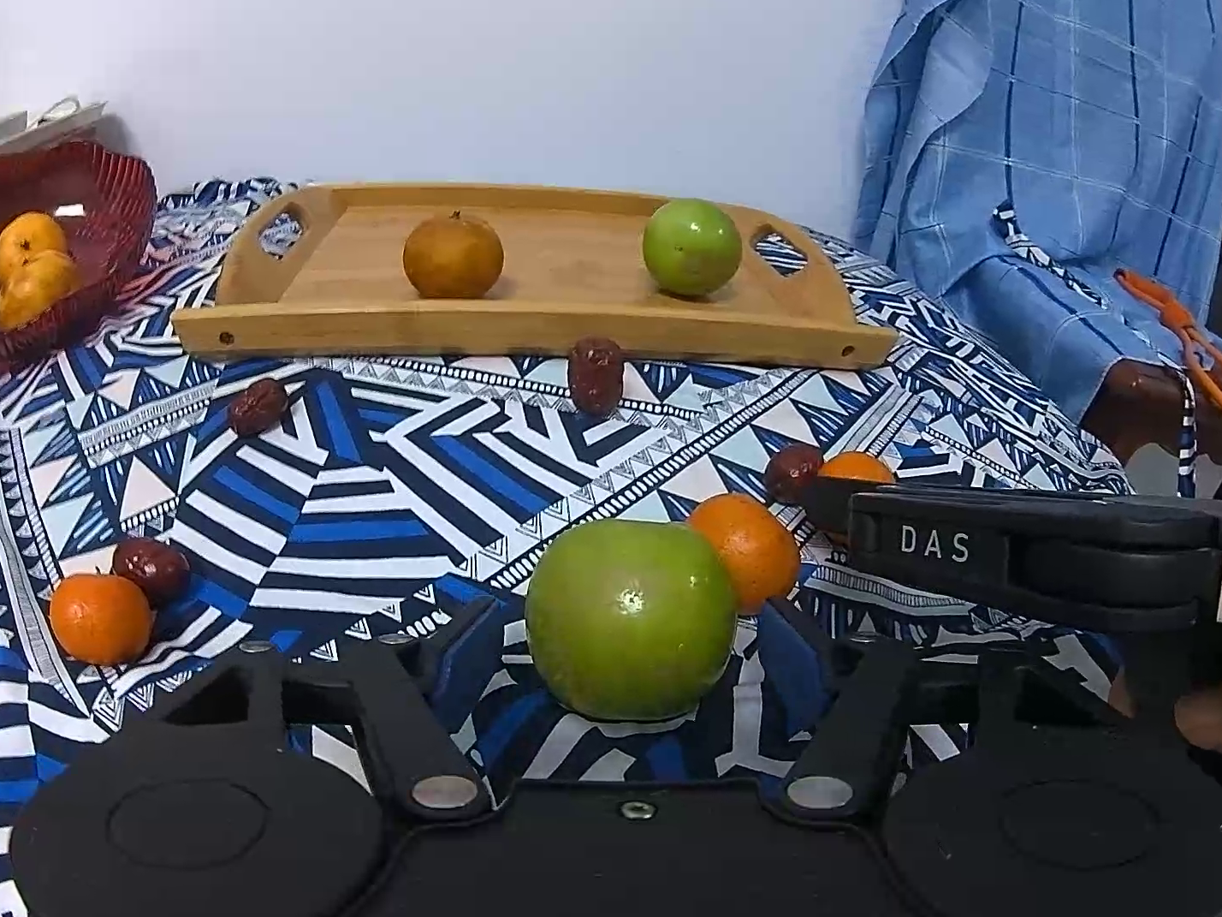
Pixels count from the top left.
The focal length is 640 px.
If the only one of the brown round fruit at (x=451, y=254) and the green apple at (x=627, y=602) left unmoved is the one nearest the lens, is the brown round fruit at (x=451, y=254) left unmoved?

no

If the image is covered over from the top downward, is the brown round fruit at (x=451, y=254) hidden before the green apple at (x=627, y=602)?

yes

